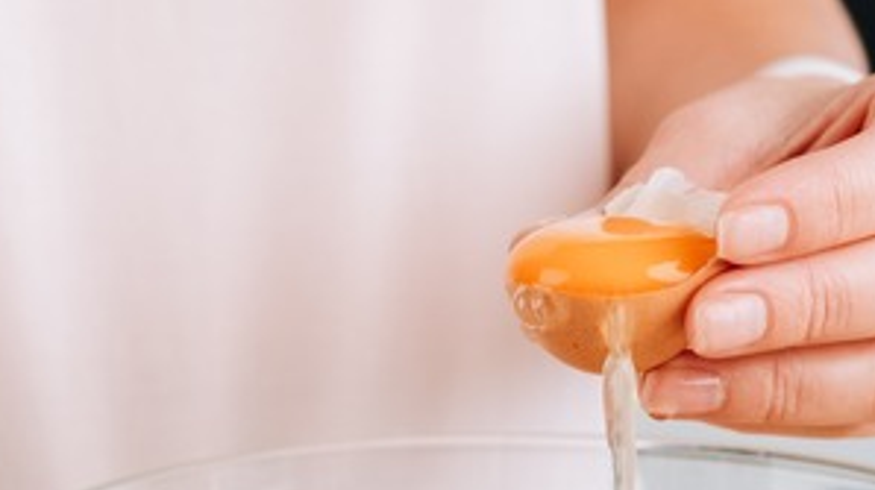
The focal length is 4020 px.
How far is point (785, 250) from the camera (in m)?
0.85
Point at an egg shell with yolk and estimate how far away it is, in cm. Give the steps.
Position in the image: (609, 289)
Edge pixels: (509, 294), (720, 271)
Size in pixels = √((720 - 509)² + (294 - 271)²) = 212 px
Real size ≈ 4.5 cm
Depth = focal length · real size / size in pixels = 4020 · 4.5 / 212 = 85.3 cm
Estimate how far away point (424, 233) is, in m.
1.09
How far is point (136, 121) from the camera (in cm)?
106.8
